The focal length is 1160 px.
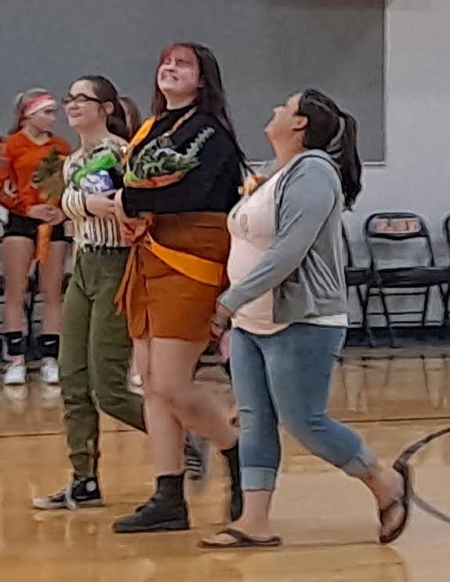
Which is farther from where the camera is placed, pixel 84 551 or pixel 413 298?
pixel 413 298

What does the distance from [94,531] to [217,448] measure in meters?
0.44

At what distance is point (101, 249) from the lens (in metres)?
3.61

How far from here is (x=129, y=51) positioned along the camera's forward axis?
774cm

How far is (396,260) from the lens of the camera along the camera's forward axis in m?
8.09

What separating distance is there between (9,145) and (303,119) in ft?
11.1

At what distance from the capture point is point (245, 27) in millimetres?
7875

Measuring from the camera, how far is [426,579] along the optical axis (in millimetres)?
2857

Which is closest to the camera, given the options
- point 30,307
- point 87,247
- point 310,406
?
point 310,406

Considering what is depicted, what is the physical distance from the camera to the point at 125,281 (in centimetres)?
339

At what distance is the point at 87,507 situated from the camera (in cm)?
364

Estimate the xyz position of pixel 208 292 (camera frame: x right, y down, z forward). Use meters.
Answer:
(-0.05, 0.01, 3.26)

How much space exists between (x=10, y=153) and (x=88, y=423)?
2879mm

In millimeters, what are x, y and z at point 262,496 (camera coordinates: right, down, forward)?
(100, 550, 3094)

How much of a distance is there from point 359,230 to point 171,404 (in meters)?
5.00

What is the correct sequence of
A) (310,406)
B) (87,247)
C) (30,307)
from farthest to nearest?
(30,307) → (87,247) → (310,406)

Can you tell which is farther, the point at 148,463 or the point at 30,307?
the point at 30,307

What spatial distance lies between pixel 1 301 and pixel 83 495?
3.91 m

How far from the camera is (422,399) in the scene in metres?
5.57

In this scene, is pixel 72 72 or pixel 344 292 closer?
pixel 344 292

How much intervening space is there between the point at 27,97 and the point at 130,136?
2.53 m

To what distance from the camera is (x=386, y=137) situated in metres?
8.19

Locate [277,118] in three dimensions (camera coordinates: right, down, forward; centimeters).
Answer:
(14, -47, 314)
